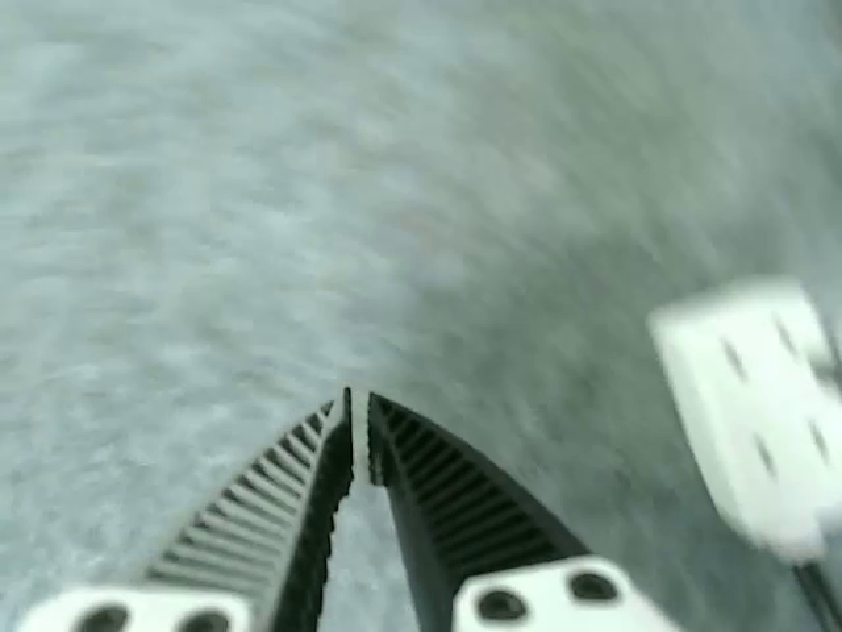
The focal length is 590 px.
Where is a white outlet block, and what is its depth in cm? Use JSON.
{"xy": [743, 348], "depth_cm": 12.7}
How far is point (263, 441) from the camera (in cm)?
16.2
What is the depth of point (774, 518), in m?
0.129
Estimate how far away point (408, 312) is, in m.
0.161
